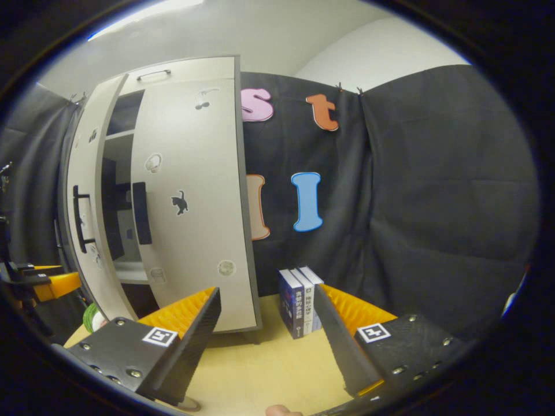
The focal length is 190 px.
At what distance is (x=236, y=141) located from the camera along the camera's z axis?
16.32 inches

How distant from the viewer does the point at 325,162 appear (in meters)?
0.85

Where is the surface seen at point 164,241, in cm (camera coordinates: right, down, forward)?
(-26.8, 8.9, 37.5)

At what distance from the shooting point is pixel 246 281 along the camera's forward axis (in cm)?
43.4

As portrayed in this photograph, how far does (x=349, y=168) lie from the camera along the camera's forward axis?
0.86m

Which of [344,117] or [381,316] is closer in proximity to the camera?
[381,316]

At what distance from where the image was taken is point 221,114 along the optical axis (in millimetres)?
400

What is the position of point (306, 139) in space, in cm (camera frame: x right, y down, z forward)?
(13.9, -36.6, 81.3)

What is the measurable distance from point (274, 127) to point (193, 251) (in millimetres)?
694

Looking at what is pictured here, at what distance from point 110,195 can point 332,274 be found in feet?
3.67

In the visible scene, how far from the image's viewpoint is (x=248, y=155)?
0.76 meters

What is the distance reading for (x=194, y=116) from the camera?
0.38 meters

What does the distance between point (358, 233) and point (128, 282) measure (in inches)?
40.55

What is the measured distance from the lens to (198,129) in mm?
386

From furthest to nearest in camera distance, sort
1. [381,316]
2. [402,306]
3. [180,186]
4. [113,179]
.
[402,306] → [113,179] → [180,186] → [381,316]

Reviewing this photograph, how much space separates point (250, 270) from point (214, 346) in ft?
1.32

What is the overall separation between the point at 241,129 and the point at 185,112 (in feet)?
0.52

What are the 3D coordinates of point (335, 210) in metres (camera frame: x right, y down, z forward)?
(0.281, 0.010, 0.872)

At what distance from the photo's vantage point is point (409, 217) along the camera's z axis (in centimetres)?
70.5

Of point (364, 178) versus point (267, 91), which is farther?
point (364, 178)

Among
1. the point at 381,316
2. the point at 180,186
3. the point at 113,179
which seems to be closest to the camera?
the point at 381,316

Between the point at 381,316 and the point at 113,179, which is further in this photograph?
the point at 113,179

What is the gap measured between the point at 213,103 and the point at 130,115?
39.3cm
